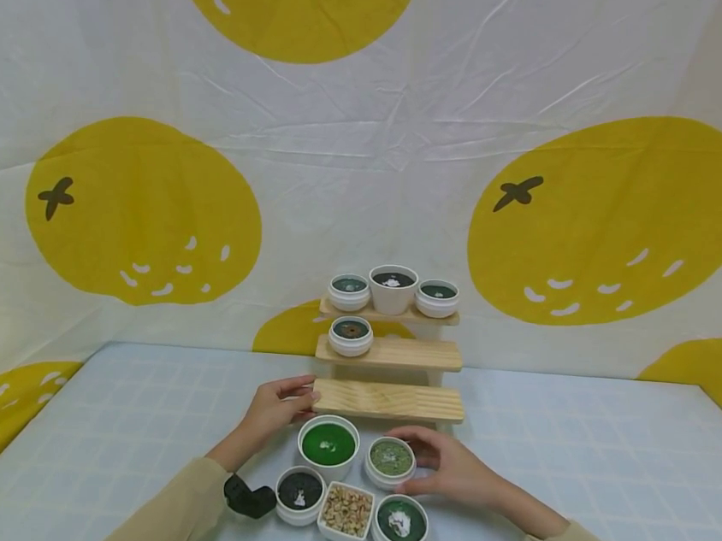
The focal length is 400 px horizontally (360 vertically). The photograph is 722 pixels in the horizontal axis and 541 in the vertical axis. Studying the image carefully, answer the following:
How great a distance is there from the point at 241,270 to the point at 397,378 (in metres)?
0.32

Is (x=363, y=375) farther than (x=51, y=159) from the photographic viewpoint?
Yes

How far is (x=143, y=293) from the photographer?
2.022 feet

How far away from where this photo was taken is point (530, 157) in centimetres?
49.5

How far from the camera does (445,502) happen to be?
1.500ft

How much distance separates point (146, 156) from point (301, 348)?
16.49 inches

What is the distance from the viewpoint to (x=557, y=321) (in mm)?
633

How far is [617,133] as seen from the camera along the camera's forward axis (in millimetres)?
471

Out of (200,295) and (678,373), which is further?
(678,373)

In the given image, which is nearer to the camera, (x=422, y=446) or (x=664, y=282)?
(x=422, y=446)

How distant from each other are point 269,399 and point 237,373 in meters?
0.17

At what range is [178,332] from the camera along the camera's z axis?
0.66 m

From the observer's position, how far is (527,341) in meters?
0.66

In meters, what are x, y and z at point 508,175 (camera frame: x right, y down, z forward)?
(0.181, -0.131, 0.510)

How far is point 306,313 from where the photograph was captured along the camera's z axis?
64.9 centimetres

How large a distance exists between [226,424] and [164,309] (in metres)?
0.23

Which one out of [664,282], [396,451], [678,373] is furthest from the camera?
[678,373]

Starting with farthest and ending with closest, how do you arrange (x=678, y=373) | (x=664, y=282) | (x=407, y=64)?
(x=678, y=373)
(x=664, y=282)
(x=407, y=64)

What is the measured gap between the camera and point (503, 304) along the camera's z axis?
0.62 m

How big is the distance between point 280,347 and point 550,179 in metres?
0.50

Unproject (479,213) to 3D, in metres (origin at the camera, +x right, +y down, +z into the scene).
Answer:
(0.155, -0.084, 0.541)

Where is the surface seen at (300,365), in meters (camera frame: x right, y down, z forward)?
(-0.107, 0.186, 0.694)

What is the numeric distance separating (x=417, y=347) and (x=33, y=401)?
0.57 m
